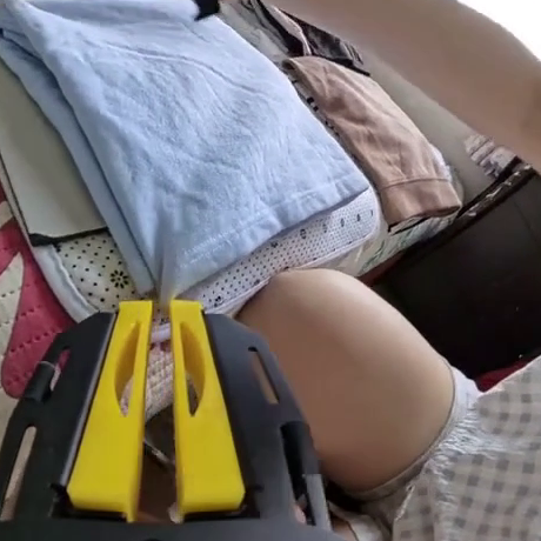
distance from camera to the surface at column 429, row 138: 69.4 inches
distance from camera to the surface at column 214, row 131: 11.9 inches
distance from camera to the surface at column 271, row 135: 14.0 inches
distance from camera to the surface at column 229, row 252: 9.7 inches
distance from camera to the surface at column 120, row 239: 8.1 inches
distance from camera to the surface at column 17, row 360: 5.4 inches
